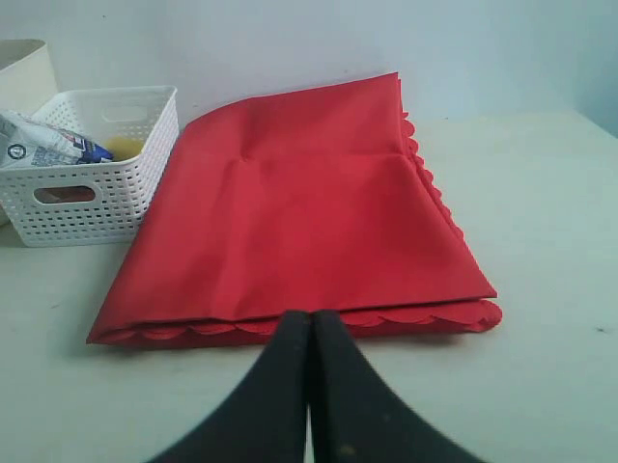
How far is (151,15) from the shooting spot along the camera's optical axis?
0.60 metres

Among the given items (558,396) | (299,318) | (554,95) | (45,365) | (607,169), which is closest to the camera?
(299,318)

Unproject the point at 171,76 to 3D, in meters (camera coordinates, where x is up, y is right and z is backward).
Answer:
(0.182, -0.182, -0.641)

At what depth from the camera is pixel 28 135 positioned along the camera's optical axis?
419 millimetres

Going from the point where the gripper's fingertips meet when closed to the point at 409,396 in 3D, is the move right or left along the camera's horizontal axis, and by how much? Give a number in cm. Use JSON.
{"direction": "right", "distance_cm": 6.5}

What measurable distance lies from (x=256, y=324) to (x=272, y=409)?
27.8 centimetres

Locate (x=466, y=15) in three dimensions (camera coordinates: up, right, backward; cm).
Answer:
(25.3, 20.6, -61.7)

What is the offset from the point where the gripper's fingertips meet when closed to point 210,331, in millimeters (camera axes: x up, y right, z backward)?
(-50, -70, -217)

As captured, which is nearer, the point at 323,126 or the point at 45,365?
the point at 45,365

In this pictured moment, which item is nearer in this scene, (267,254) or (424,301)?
(424,301)

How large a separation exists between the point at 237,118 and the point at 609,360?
471 millimetres

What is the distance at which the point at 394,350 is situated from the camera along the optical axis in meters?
0.34

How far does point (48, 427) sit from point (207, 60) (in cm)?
47.3

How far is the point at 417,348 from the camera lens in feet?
1.13

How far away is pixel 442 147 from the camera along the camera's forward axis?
24.33 inches

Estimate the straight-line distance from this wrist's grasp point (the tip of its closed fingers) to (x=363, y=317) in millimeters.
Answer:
236

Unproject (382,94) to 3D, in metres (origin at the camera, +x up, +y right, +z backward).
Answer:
(0.150, 0.096, -0.605)

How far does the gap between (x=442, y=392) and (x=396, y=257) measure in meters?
0.12

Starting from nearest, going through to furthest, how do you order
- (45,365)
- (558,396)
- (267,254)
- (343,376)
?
(343,376), (558,396), (45,365), (267,254)

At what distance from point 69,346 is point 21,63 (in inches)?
12.93

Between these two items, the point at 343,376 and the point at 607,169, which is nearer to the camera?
the point at 343,376

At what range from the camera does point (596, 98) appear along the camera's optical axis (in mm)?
693

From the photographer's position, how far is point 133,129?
24.29 inches

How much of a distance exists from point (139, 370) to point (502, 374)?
0.25 meters

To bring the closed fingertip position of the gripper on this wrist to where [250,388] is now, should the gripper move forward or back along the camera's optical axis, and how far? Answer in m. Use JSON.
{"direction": "back", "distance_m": 0.039}

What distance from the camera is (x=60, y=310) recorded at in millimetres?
391

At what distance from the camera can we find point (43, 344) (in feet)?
1.18
